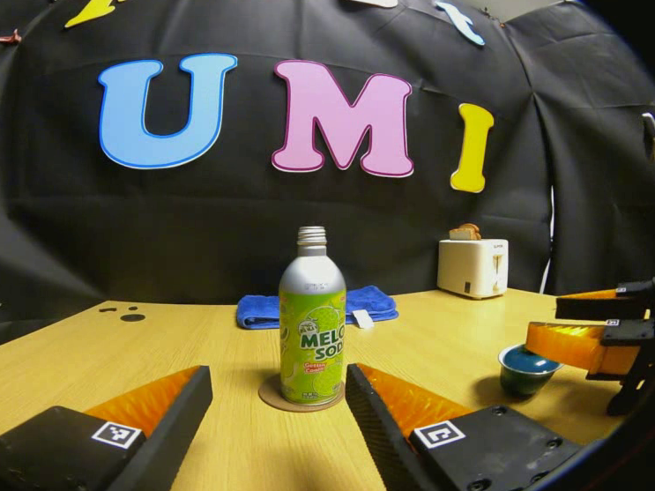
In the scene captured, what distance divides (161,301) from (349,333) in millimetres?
424

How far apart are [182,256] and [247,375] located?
361mm

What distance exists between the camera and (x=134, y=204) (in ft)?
1.54

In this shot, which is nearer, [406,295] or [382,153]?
[382,153]

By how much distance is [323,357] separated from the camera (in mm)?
224

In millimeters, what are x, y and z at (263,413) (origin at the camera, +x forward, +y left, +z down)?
(213, 51, 179)

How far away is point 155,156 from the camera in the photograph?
1.468ft

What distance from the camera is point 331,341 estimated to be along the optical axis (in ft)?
0.74

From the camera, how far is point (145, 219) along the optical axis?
48.8 cm

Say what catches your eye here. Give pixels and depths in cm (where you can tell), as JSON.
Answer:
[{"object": "bottle", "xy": [312, 323], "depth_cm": 21.9}, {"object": "coaster", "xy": [272, 396], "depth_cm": 24.3}, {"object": "covered cup", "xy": [526, 368]}]

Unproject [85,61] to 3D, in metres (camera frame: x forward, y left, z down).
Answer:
(0.333, 0.548, -0.515)

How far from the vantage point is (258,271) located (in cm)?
60.3

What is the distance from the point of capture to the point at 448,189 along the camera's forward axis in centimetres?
71.9

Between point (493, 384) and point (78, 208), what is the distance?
0.78 m

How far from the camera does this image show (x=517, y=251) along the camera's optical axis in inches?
31.26

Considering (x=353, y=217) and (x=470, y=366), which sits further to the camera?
(x=353, y=217)

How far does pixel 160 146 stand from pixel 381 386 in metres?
0.56
